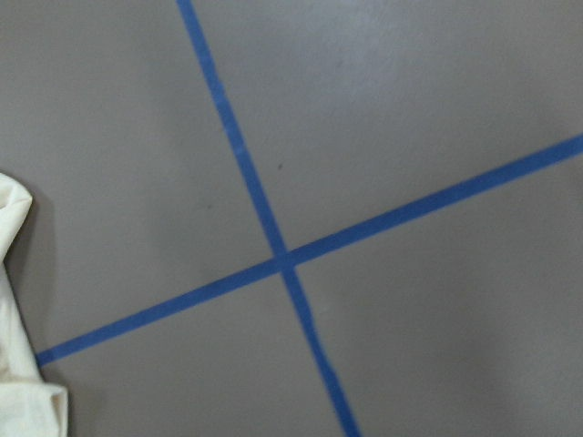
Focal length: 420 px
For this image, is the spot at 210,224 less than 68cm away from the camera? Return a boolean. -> true
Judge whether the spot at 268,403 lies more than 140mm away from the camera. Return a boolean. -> true
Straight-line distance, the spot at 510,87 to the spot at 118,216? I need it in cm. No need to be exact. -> around 26cm
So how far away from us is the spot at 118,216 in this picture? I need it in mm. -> around 296mm
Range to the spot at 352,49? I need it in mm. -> around 260mm
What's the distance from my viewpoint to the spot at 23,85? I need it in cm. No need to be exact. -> around 32cm
